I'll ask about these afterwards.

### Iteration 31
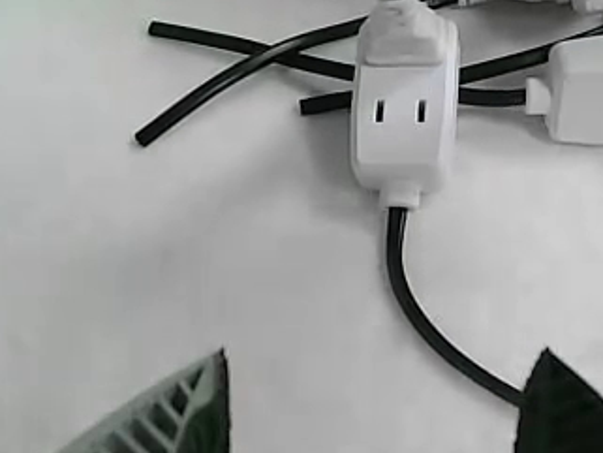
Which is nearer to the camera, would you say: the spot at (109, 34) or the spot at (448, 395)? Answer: the spot at (448, 395)

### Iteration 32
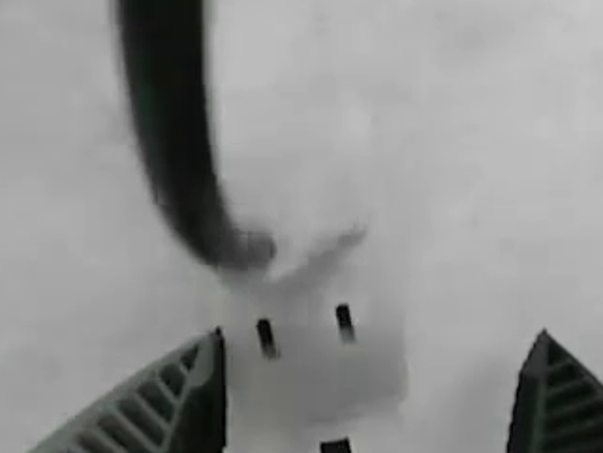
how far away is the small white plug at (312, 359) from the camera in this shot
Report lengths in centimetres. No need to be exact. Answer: ~16 centimetres
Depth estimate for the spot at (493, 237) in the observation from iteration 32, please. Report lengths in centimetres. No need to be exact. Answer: ~15 centimetres
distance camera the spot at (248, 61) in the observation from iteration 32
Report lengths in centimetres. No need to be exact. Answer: ~14 centimetres
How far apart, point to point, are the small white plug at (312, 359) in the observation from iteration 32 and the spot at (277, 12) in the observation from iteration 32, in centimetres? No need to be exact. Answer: ~7 centimetres
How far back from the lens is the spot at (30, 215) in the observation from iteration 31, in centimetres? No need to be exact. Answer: ~25 centimetres
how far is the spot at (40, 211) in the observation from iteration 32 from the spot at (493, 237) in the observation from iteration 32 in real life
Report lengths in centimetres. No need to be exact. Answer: ~8 centimetres
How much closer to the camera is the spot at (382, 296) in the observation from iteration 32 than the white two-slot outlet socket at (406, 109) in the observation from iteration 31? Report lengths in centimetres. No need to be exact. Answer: 9 centimetres
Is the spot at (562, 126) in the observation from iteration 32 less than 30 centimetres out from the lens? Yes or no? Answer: yes
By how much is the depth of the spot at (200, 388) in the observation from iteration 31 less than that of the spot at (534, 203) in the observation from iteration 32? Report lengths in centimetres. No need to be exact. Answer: 3 centimetres
